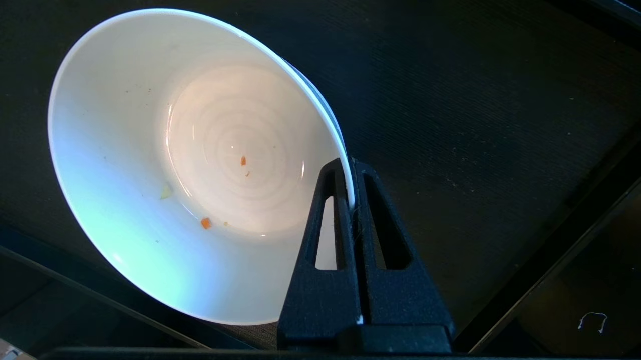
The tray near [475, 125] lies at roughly 14.4 cm from the camera.
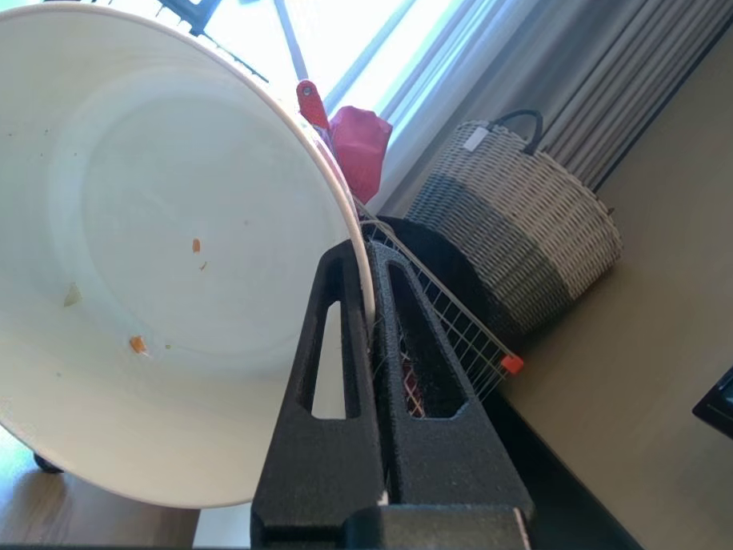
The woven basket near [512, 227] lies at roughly 93.5 cm from the camera.
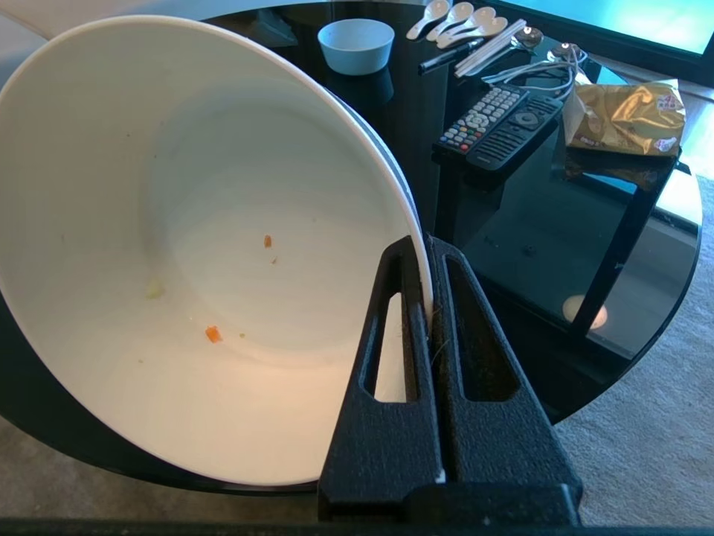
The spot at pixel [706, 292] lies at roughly 100.3 cm from the camera.
